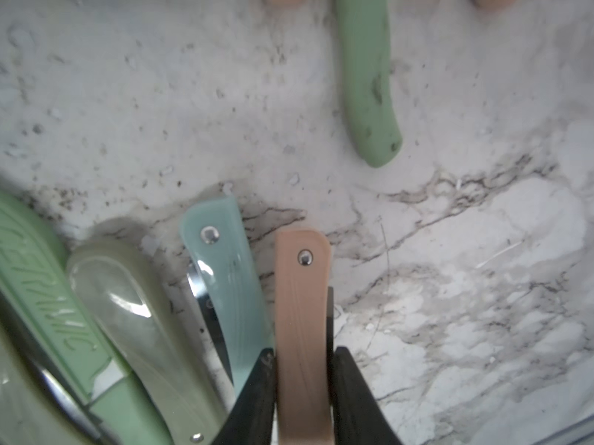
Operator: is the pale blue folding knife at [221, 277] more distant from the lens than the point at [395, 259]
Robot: no
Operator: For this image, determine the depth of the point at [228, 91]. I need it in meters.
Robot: The distance from the camera to the point at [228, 91] is 0.088 meters.
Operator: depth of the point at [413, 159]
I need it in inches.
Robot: Measured from the camera, the point at [413, 159] is 4.4 inches away.
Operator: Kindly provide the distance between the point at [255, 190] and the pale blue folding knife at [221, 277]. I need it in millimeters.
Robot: The pale blue folding knife at [221, 277] lies at a distance from the point at [255, 190] of about 34 millimeters.
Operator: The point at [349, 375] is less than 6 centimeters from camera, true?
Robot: no
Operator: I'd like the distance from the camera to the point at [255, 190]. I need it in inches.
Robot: The camera sees the point at [255, 190] at a depth of 3.9 inches.
